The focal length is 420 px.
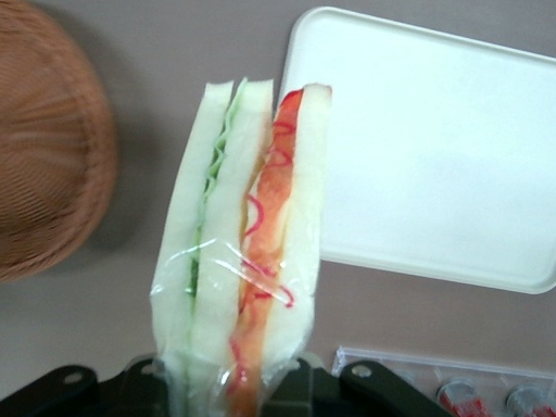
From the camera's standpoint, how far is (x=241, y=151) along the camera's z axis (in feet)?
0.427

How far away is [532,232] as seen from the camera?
0.489 meters

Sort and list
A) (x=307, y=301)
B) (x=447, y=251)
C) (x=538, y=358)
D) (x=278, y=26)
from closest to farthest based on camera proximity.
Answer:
1. (x=307, y=301)
2. (x=278, y=26)
3. (x=447, y=251)
4. (x=538, y=358)

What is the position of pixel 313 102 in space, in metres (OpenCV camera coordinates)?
(0.012, -0.035, 0.139)

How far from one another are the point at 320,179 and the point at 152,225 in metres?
0.390

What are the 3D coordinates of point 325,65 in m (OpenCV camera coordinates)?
(0.049, -0.147, 0.428)

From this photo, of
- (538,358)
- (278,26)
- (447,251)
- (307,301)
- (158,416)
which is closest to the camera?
(158,416)

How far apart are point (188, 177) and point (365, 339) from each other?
460mm

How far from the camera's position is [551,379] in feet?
1.811

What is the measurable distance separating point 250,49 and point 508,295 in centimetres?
42.3

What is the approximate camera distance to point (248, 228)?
0.118 metres

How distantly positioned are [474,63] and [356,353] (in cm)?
36.7

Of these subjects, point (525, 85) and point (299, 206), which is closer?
point (299, 206)

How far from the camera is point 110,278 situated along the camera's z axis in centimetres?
50.1

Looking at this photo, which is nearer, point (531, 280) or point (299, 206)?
point (299, 206)

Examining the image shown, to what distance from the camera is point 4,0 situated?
0.361m

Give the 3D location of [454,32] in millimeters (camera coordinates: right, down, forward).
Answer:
(182, -182, 421)

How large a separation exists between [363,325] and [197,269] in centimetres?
44.8

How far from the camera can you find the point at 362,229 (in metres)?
0.484

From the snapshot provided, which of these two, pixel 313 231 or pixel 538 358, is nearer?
pixel 313 231

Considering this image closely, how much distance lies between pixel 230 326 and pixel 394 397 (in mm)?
44

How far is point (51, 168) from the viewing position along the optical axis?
448 mm

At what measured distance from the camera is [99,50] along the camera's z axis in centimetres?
42.3
